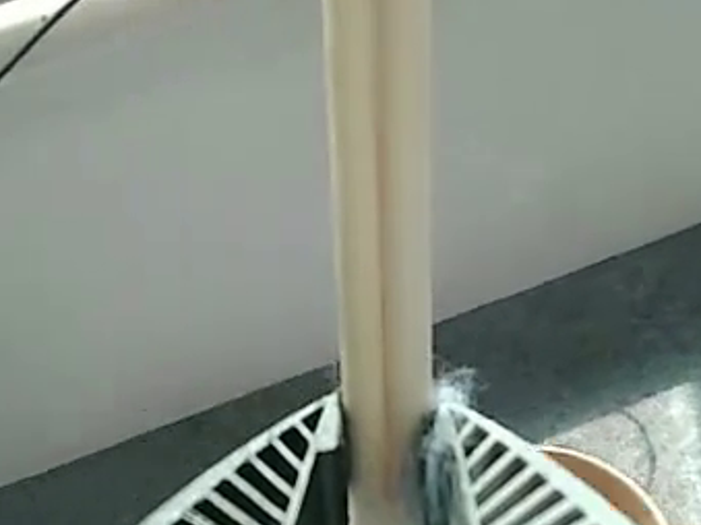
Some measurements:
Input: Please tell me the depth of pixel [689, 234] as seen from the camera.
Options: 55.6cm | 35.6cm
Output: 55.6cm
Input: From where this photo was taken, how far away is pixel [65, 201]?
Options: 41.8cm | 22.6cm | 12.2cm | 6.6cm
Output: 41.8cm
Input: Is the gap between the camera and pixel [203, 337] smaller than 20cm?
Options: No | Yes
Output: No
Input: how far away is pixel [232, 182] from the camera in this shot
Options: 43.9cm | 20.4cm
Output: 43.9cm
Input: Not the pixel distance, the real one: how far is pixel [118, 98] from pixel [232, 182]?
Options: 10.4cm | 15.6cm | 6.9cm
Output: 6.9cm
Input: Estimate the camera's range to pixel [118, 98].
Options: 21.6cm | 39.1cm
Output: 39.1cm
Input: Checking: how far is pixel [437, 296] from my camera right now?
Options: 34.4cm | 53.5cm
Output: 53.5cm
